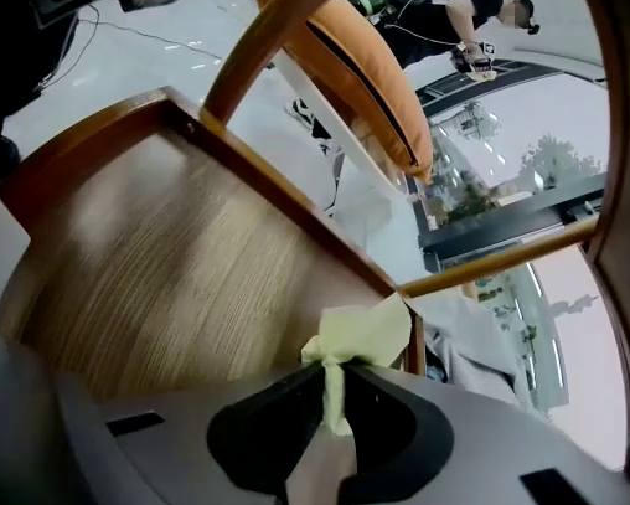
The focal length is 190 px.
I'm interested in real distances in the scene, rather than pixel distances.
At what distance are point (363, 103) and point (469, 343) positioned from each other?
48.7cm

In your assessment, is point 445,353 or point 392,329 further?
point 445,353

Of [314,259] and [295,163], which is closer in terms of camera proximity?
[314,259]

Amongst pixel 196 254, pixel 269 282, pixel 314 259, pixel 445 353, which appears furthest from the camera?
pixel 445 353

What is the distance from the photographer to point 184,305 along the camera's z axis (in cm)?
6.9

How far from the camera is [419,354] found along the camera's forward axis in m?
0.158

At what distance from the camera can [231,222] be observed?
96 mm

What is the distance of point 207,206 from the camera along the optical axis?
0.292ft

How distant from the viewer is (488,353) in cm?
23.6

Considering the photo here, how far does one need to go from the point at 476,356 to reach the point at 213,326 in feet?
1.403

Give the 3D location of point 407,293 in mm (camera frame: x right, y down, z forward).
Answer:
(100, 43, 184)

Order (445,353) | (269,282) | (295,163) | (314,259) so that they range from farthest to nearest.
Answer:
1. (295,163)
2. (445,353)
3. (314,259)
4. (269,282)

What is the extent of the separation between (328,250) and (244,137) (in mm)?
507

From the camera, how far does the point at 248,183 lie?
0.354ft

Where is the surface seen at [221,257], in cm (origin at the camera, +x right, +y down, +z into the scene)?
(-4.5, 0.2, 8.7)

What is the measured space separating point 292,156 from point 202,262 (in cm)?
60.1

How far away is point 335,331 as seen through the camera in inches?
4.16

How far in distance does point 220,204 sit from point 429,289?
19.6 centimetres

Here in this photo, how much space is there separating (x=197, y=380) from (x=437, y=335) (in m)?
0.395

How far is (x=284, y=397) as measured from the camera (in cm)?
6.5

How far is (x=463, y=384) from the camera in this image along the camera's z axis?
0.672 ft

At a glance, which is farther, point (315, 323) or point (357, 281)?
point (357, 281)

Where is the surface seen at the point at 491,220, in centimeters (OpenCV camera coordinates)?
(61.7, -13.2, 50.0)
